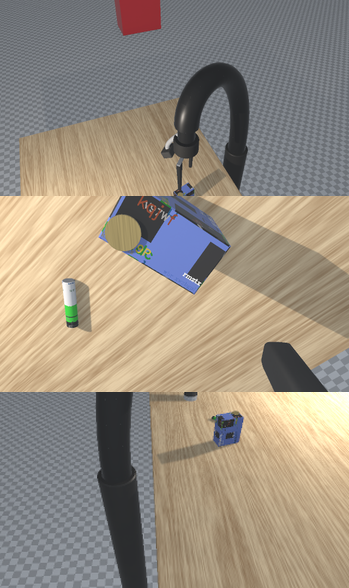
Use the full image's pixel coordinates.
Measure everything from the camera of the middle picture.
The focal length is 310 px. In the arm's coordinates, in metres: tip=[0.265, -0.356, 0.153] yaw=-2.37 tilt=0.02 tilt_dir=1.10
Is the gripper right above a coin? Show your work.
Coin: at (123, 233)
Where the gripper would land: (138, 256)
Gap right in the image ≈ -0.007 m
Gap up in the image ≈ 0.013 m
Image right, in the arm's axes = (cos(yaw), sin(yaw)) = (cos(-2.37), sin(-2.37)) = (-0.717, -0.697)
Image up, in the arm's axes = (-sin(yaw), cos(yaw)) = (0.697, -0.717)
Move = gap right × image right + gap up × image up = -0.007 × (-0.717, -0.697) + 0.013 × (0.697, -0.717) = (0.014, -0.004) m
New position = tip + move = (0.265, -0.356) + (0.014, -0.004) = (0.279, -0.360) m
Distance to move = √(0.014² + (-0.004)²) = 0.015 m
Lined up (within 0.02 m)? 0.015 < 0.02, so yes
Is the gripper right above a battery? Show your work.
Battery: at (70, 302)
Where the gripper would land: (138, 256)
Gap right in the image ≈ -0.064 m
Gap up in the image ≈ -0.065 m
Image right, in the arm's axes = (cos(yaw), sin(yaw)) = (cos(-2.37), sin(-2.37)) = (-0.717, -0.697)
Image up, in the arm's axes = (-sin(yaw), cos(yaw)) = (0.697, -0.717)
Move = gap right × image right + gap up × image up = -0.064 × (-0.717, -0.697) + (-0.065) × (0.697, -0.717) = (0.001, 0.091) m
New position = tip + move = (0.265, -0.356) + (0.001, 0.091) = (0.266, -0.265) m
Distance to move = √(0.001² + 0.091²) = 0.091 m
Lined up (within 0.02 m)? 0.091 ≥ 0.02, so no
